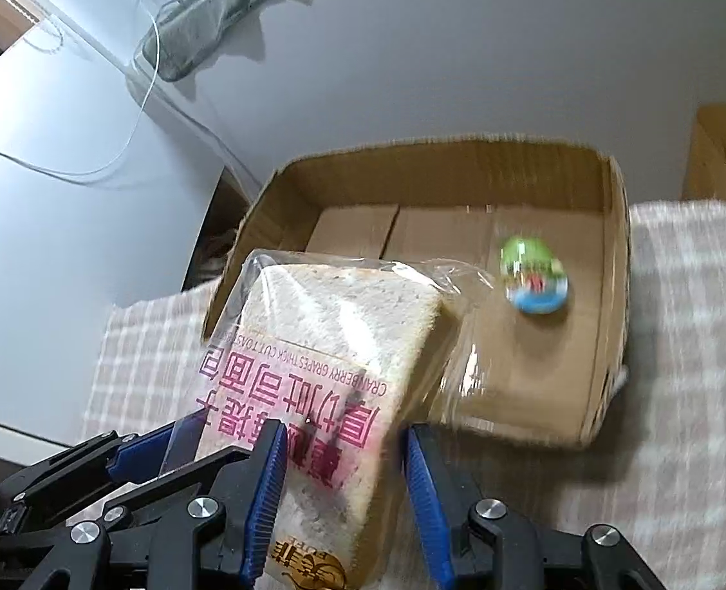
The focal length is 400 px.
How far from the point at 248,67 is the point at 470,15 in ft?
1.206

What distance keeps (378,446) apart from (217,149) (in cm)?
79.0

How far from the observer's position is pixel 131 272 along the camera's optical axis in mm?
558

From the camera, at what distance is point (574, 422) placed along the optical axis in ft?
0.611

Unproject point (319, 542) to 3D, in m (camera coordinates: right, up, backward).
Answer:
(-0.012, -0.072, -0.100)

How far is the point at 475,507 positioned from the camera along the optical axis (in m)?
0.072

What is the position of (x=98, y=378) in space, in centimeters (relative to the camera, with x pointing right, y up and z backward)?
(-34.9, -10.3, -43.3)

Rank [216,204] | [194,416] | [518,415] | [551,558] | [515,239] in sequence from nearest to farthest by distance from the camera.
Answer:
[551,558]
[194,416]
[518,415]
[515,239]
[216,204]

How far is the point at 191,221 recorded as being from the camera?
27.35 inches

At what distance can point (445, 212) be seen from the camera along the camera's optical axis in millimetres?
291

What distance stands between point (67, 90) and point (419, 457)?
0.713 meters

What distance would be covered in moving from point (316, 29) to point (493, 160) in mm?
449

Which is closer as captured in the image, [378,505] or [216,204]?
[378,505]

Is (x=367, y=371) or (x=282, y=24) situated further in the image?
(x=282, y=24)

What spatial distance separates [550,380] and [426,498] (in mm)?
149

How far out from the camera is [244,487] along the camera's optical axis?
0.079 meters

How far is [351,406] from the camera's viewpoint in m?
0.108

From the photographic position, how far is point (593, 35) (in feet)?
1.429

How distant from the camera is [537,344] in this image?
0.214m

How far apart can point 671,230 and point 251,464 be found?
0.278 m

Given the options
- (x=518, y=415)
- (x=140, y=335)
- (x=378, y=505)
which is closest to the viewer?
(x=378, y=505)

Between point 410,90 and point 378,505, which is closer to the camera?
point 378,505

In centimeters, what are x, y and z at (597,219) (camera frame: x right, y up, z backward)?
(15.6, 5.3, -22.9)
